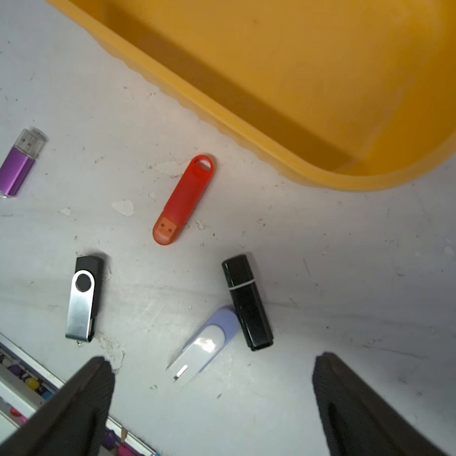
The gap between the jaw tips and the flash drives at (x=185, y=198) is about 105 mm.
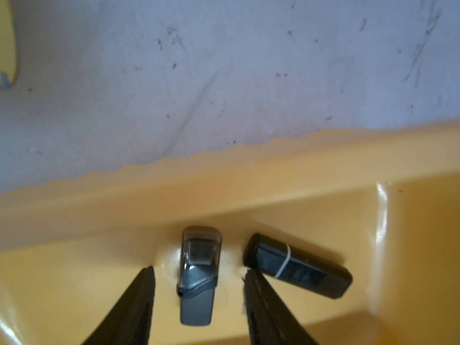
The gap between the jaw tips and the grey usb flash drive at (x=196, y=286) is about 6 mm.
